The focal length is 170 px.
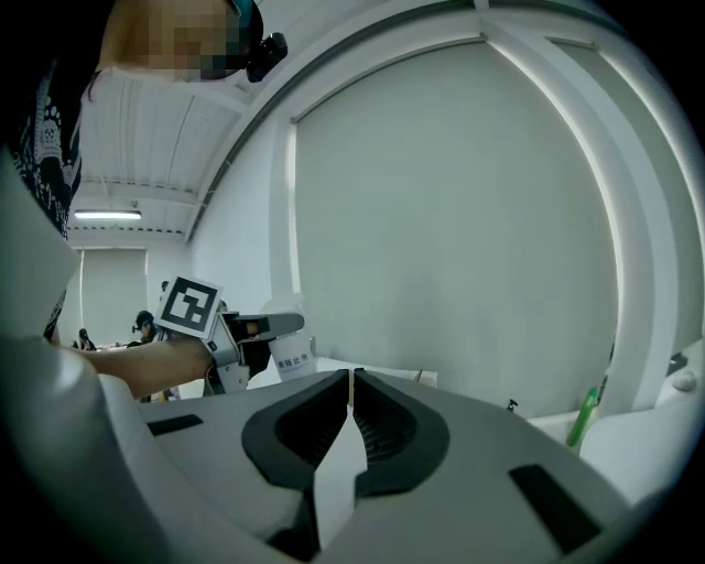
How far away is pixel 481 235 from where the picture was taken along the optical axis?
50.2cm

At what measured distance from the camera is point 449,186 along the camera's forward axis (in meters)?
0.55

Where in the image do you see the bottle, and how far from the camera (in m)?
(293, 355), 0.233 m

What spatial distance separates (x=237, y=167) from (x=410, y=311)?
2.01 metres

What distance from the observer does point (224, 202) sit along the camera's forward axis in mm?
1443

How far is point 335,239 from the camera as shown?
84.9 centimetres

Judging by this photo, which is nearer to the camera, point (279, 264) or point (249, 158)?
point (279, 264)

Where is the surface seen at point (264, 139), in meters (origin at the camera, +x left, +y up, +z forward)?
(0.706, 1.149, 0.992)

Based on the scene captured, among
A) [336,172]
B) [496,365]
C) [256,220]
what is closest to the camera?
[496,365]

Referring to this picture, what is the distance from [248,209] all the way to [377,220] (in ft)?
3.17

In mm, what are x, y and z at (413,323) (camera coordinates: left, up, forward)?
(-245, -164, 646)

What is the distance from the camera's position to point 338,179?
83.2 cm

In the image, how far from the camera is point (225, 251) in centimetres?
132.5

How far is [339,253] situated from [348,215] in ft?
0.66

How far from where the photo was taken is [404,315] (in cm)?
66.6

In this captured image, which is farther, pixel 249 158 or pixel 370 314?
pixel 249 158

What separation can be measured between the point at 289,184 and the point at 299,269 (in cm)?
61.1

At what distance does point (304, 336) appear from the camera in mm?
253
